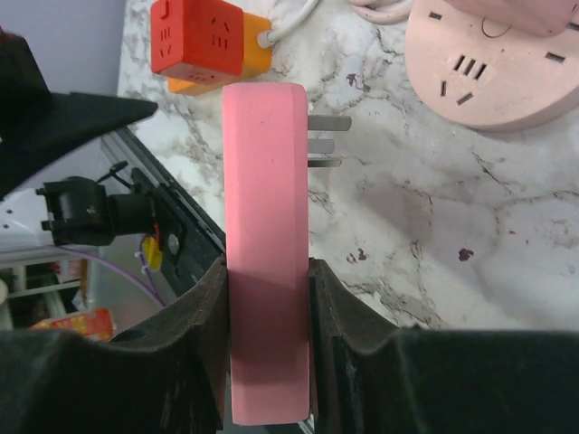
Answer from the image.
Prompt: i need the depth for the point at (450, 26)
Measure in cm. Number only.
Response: 18.6

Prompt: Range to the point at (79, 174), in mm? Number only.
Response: 741

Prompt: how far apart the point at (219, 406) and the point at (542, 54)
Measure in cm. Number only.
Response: 19.5

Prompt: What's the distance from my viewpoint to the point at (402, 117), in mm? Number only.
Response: 243

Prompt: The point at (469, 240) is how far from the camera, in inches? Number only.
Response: 8.6

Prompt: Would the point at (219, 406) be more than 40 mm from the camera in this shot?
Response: Yes.

